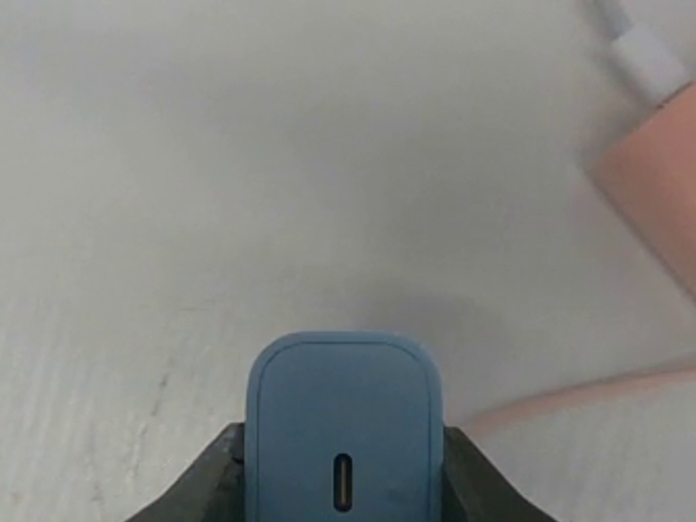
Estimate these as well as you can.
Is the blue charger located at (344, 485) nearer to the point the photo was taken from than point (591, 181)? yes
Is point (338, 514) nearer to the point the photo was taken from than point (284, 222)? yes
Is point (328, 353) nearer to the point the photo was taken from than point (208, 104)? yes
